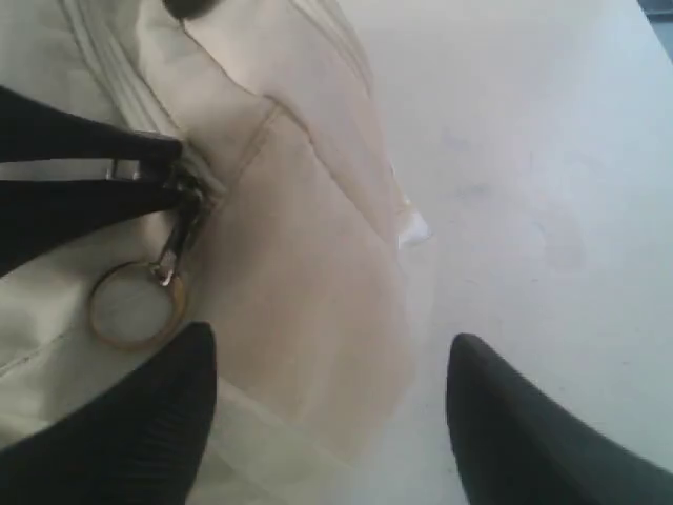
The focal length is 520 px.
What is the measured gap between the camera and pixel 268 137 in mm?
169

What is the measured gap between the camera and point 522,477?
0.080m

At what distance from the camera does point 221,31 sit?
0.604 feet

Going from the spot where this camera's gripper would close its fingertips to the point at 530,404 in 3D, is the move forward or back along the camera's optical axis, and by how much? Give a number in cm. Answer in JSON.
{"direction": "back", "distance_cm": 3.3}

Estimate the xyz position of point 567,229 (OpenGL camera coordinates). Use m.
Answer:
(0.161, 0.000, -0.362)

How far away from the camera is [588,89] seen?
43.3 cm

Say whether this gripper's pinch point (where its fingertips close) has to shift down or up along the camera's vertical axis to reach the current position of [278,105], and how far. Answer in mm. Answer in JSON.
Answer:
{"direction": "up", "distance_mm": 72}

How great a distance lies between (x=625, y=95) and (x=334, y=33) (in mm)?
342

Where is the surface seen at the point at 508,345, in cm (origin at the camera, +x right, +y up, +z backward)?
(10.6, -7.0, -31.9)

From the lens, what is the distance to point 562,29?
47.4 centimetres

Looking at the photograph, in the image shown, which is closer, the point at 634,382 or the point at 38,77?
the point at 38,77

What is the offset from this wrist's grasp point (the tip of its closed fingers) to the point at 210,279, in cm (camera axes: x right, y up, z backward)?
(-4.2, 1.5, -5.9)

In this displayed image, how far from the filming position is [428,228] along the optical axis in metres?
0.364

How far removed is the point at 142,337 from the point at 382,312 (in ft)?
0.312

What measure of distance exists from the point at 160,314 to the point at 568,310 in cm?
26.2

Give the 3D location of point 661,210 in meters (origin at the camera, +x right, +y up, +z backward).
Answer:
(0.231, 0.014, -0.370)

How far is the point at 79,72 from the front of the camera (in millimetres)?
215

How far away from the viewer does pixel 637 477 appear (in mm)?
67

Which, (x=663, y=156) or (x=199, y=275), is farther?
(x=663, y=156)

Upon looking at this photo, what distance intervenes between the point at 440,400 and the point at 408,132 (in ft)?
0.681

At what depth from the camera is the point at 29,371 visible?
154 millimetres

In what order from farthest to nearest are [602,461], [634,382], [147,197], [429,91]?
[429,91] > [634,382] > [147,197] > [602,461]

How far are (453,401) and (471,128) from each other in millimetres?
331

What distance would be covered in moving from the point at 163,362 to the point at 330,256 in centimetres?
10.5

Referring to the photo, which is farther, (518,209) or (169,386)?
(518,209)

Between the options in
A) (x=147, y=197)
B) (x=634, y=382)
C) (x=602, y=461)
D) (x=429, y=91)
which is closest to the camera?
(x=602, y=461)

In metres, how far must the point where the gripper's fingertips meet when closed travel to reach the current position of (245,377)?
0.077
